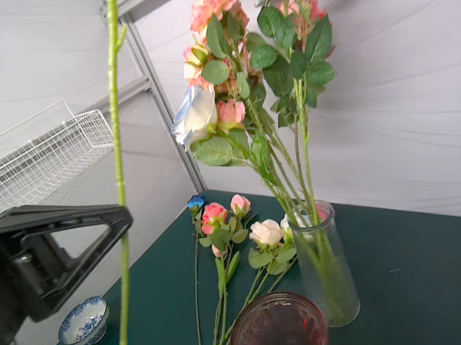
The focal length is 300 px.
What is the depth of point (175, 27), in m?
0.790
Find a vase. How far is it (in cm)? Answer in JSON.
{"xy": [325, 272], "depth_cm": 47.1}
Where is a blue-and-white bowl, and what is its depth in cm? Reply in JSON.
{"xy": [83, 327], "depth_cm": 70.3}
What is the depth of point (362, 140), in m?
0.645
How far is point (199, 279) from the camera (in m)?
0.723
